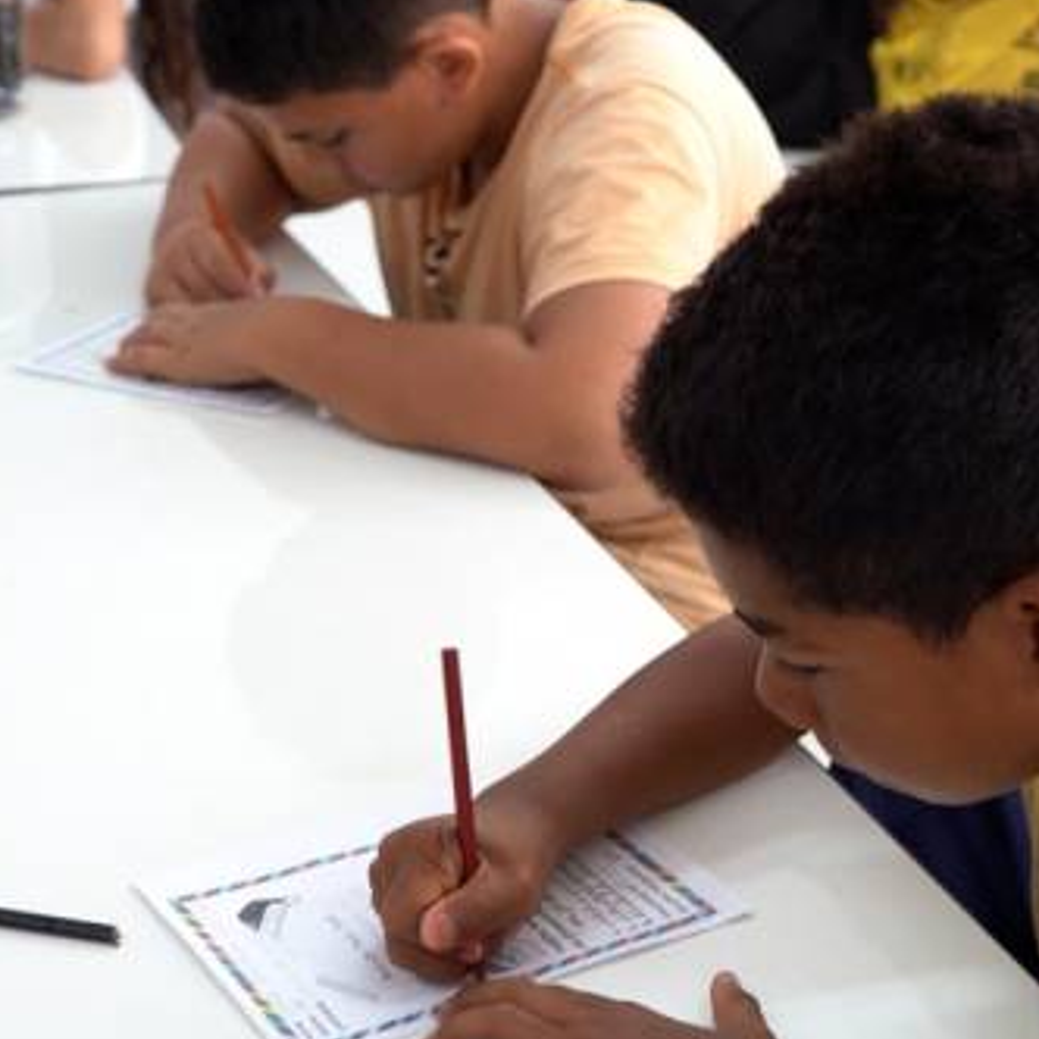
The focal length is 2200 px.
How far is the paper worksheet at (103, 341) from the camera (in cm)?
162.5
